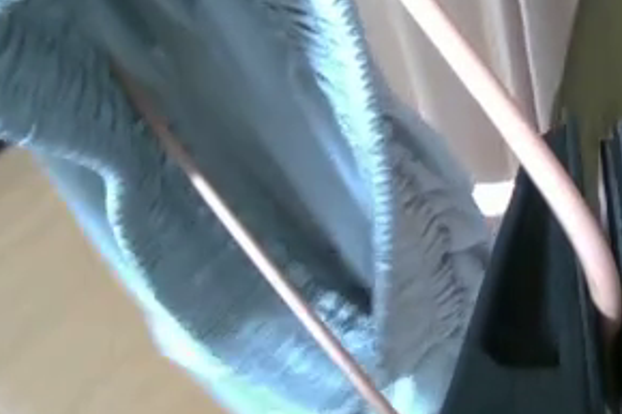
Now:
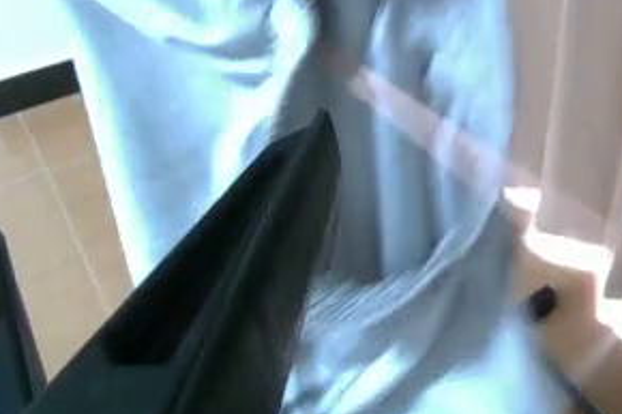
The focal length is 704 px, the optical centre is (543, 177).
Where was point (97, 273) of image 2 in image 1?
[3, 408]
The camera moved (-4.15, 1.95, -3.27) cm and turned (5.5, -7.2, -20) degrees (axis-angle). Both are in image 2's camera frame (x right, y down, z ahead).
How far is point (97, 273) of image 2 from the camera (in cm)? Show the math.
Match in image 1: (3, 408)
Lens distortion: too large to triangulate
Depth: about 143.0 cm
